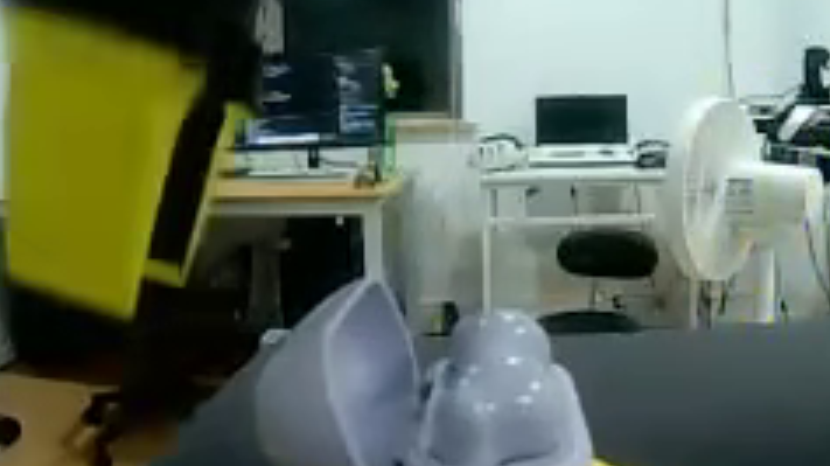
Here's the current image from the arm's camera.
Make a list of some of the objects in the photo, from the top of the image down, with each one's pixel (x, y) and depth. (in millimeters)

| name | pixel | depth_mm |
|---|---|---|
| laptop | [572, 131] | 2569 |
| white electric fan | [723, 201] | 1226 |
| black office chair | [604, 254] | 2041 |

